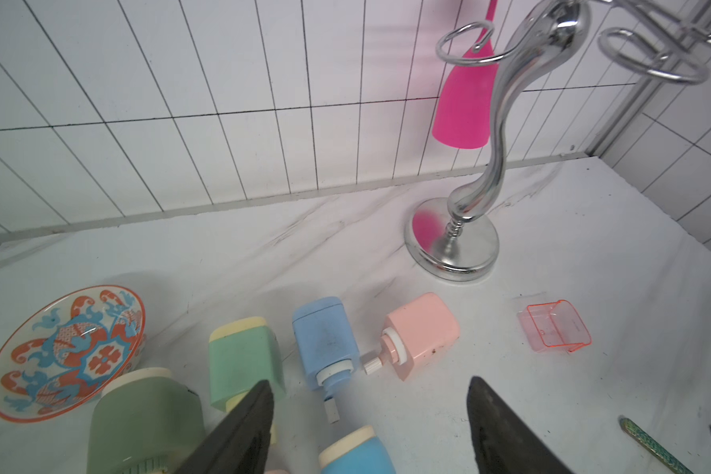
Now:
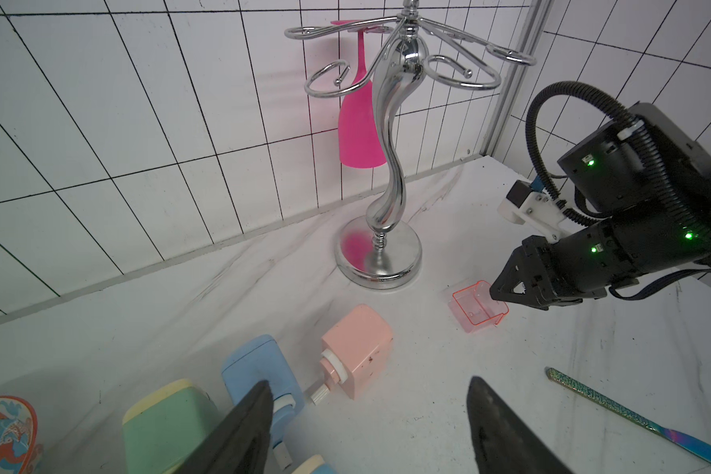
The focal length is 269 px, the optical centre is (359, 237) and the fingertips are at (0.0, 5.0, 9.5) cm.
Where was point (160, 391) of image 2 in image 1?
[240, 322]
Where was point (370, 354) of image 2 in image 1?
[434, 346]
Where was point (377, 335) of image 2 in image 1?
[444, 330]
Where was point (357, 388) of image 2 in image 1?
[411, 373]
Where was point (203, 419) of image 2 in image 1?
[272, 358]
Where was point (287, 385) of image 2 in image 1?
[350, 351]
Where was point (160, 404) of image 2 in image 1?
[240, 334]
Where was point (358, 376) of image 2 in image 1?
[418, 363]
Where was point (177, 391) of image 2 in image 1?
[255, 326]
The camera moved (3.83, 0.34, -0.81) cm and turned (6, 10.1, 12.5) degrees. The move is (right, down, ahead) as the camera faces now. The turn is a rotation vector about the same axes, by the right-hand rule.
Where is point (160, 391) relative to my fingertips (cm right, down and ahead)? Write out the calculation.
Match in image 1: (240, 322)
Lens distortion: small
With the camera's turn undone = (240, 322) rotated by (-6, -10.1, -12.5) degrees = (199, 398)
Disparity in x = 199 − 160 = 39 px
Pixels from centre = 199 − 359 = -160 px
Depth = (focal length × move right − pixels from centre × move ahead) / disparity = (269 × 3.83 − (-160) × (-0.81)) / 39 = (1030.27 − 129.6) / 39 = 900.67 / 39 = 23.1 cm
Right of the camera ≈ -17.3 cm
Down from the camera ≈ 12.4 cm
Offset = (right, down, depth) − fingertips = (-17.3, 12.4, 23.1) − (0.0, 5.0, 9.5) = (-17.3, 7.4, 13.6) cm
Would the fingertips close on that exact spot? no
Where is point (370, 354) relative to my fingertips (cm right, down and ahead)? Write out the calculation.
Match in image 1: (434, 346)
Lens distortion: small
With the camera's turn undone = (434, 346) rotated by (-6, -10.1, -12.5) degrees = (412, 361)
Disparity in x = 412 − 370 = 42 px
Pixels from centre = 412 − 359 = 53 px
Depth = (focal length × move right − pixels from centre × move ahead) / disparity = (269 × 3.83 − 53 × (-0.81)) / 42 = (1030.27 − (-42.93)) / 42 = 1073.2 / 42 = 25.6 cm
Right of the camera ≈ 1.1 cm
Down from the camera ≈ 10.4 cm
Offset = (right, down, depth) − fingertips = (1.1, 10.4, 25.6) − (0.0, 5.0, 9.5) = (1.1, 5.4, 16.1) cm
Would the fingertips close on that exact spot? no
